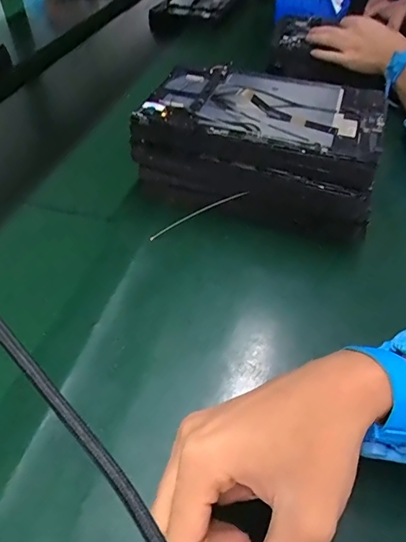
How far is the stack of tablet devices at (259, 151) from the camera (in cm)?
47.4
